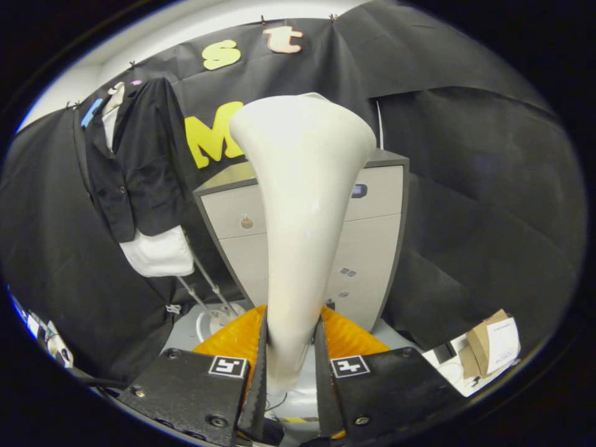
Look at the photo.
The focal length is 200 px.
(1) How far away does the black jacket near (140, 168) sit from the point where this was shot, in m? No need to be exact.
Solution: 0.11m.
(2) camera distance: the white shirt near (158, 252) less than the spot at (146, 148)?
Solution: No
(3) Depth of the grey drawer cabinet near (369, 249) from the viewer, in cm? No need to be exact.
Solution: 13cm.
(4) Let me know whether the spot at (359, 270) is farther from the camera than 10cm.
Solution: Yes
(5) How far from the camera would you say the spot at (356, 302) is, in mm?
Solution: About 171mm.
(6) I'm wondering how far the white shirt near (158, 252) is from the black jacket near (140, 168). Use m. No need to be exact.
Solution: I get 0.08m.
